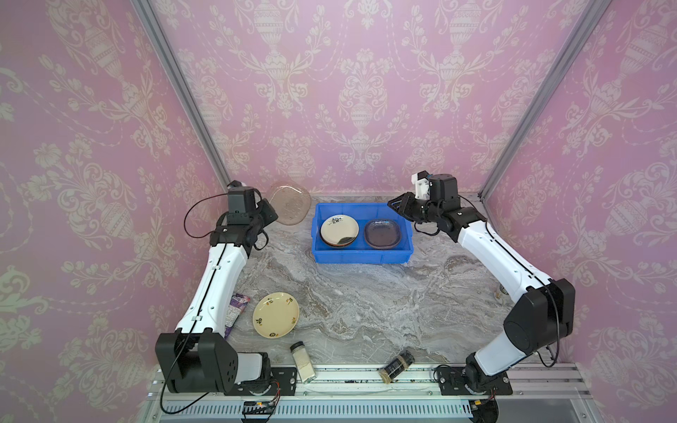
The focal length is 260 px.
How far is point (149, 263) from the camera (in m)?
0.757
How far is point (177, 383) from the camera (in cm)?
42.1
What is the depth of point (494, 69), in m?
0.843
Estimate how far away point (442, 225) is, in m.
0.623
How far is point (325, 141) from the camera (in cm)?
105.2
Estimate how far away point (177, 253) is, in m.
0.877
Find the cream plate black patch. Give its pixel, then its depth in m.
(339, 230), 1.064 m
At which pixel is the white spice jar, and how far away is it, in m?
(305, 369), 0.748 m
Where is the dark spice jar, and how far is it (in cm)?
(405, 359), 76.4 cm
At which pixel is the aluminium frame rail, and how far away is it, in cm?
(329, 380), 76.9 cm
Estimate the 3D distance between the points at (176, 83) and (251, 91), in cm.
23.1
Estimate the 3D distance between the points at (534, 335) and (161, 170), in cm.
101.5
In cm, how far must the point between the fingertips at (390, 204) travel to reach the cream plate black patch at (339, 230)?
29.9
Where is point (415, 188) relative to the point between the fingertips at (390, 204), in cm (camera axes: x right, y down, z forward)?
6.0, -4.1, -7.6
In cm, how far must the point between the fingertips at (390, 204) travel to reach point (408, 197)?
11.2
